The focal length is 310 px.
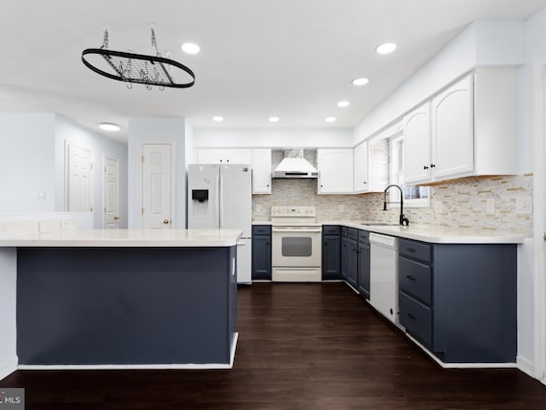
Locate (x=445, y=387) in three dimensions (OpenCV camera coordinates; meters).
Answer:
(1.08, 1.15, 1.95)

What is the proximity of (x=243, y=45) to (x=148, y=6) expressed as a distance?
0.78 m

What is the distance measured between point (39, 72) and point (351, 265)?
4243 millimetres

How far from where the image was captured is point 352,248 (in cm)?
420

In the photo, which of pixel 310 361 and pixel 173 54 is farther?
pixel 173 54

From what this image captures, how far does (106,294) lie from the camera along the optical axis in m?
2.13

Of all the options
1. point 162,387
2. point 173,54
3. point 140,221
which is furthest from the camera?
point 140,221

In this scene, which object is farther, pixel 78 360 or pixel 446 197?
pixel 446 197

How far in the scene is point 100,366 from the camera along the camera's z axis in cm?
212

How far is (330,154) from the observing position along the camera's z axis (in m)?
5.15

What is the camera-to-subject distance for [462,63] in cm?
237

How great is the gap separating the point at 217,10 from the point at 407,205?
10.1 ft

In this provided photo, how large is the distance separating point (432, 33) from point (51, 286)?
3.39 metres

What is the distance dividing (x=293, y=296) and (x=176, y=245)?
2408 mm

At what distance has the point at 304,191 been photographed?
5400 millimetres

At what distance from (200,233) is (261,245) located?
2.46 meters

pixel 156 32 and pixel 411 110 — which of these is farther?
pixel 411 110

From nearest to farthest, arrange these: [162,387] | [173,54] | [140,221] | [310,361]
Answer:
[162,387]
[310,361]
[173,54]
[140,221]

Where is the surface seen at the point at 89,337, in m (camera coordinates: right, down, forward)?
(-1.30, 0.94, 2.12)

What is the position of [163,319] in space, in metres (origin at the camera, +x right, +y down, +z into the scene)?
(-0.78, 0.81, 2.15)

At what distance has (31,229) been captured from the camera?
7.54 ft

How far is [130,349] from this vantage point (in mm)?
2135

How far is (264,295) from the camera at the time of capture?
400 cm
